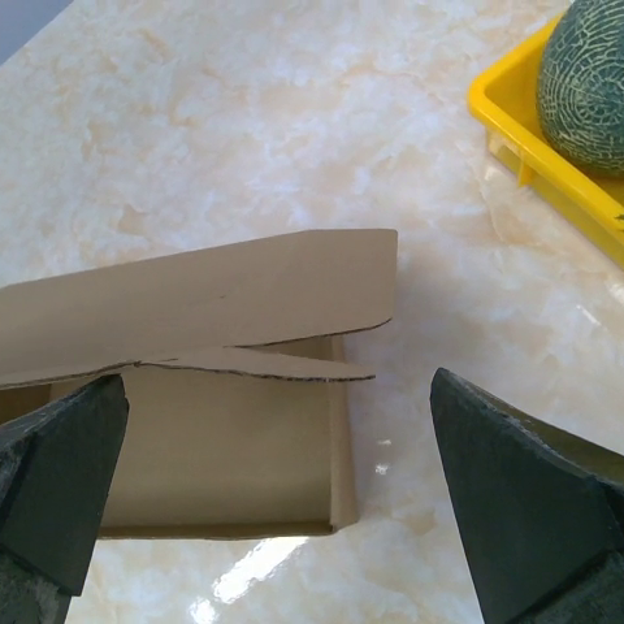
Q1. Suppose you trimmed away the left half of the picture. Would most of the tray near x=502, y=94 remain?
A1. yes

Q2. If the melon near x=623, y=77 were dragged vertically to the bottom of the photo, would the bottom-left quarter contain it?
A2. no

Q3. If the next step is grabbing the melon near x=623, y=77, which way, left or right in the camera image, should the gripper head?
A3. right

